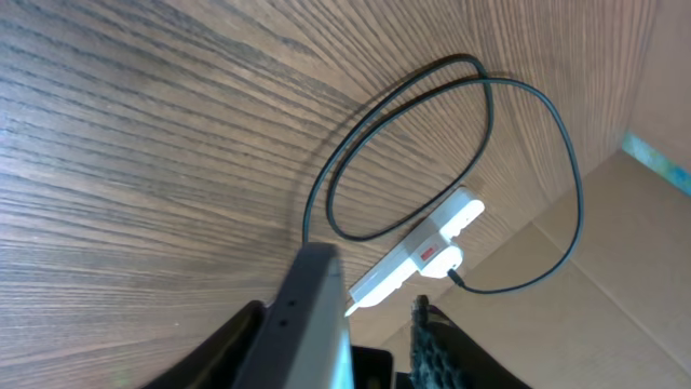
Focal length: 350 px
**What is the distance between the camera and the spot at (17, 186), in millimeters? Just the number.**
162

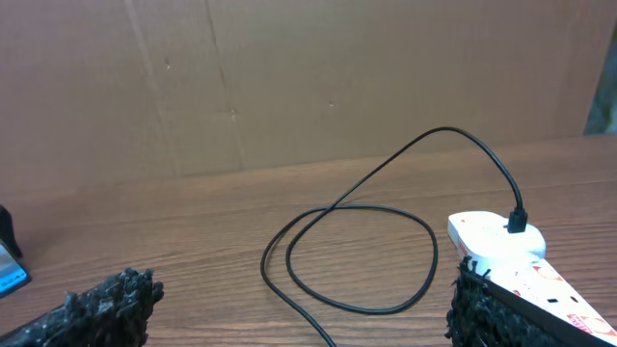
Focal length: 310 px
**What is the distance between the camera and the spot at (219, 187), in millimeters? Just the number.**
591

